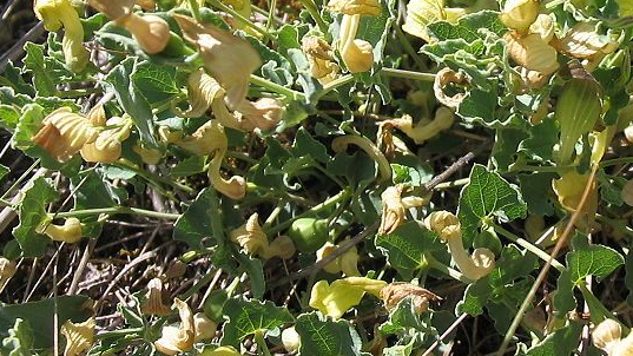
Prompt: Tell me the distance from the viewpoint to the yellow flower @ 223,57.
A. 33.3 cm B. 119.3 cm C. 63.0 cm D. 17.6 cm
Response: A. 33.3 cm

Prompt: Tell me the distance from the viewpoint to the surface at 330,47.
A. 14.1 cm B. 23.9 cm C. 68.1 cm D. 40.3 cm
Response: D. 40.3 cm

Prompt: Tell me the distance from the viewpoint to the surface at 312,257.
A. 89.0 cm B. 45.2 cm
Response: B. 45.2 cm

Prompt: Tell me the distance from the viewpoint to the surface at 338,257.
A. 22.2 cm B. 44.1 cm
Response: B. 44.1 cm

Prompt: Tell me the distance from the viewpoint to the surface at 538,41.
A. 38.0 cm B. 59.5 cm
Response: A. 38.0 cm

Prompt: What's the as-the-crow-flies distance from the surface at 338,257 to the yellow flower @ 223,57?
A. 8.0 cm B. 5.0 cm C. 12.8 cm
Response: C. 12.8 cm

